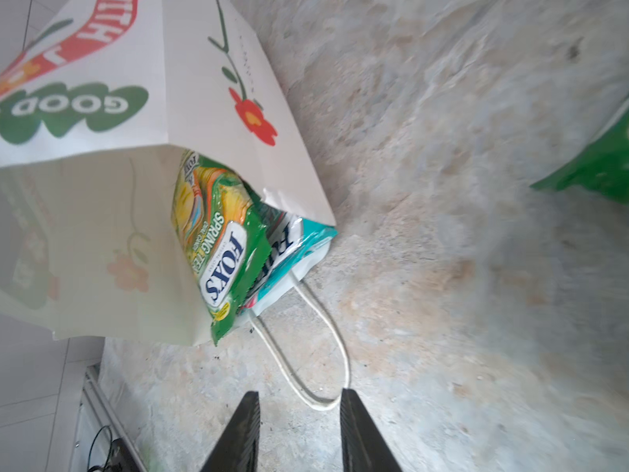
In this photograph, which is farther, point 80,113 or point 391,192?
point 391,192

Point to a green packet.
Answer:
(621,163)

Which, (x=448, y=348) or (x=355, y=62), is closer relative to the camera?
(x=448, y=348)

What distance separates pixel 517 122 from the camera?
0.155 metres

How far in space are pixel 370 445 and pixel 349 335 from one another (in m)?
0.131

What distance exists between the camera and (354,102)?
8.70 inches

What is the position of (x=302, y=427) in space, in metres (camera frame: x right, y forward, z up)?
(-0.010, 0.203, -0.143)

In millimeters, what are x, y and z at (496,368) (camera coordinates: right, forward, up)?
(96, 142, -66)

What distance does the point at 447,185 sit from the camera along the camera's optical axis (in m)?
0.171

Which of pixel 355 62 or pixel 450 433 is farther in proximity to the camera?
pixel 355 62

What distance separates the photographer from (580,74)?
14.4 centimetres

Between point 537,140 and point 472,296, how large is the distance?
0.273 feet

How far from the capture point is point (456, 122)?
0.570 feet

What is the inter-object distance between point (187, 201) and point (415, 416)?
221 mm

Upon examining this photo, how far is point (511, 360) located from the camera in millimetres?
139

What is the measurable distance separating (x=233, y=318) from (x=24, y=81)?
17.7 cm

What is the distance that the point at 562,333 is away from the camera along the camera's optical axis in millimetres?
131

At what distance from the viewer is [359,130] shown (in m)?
0.214
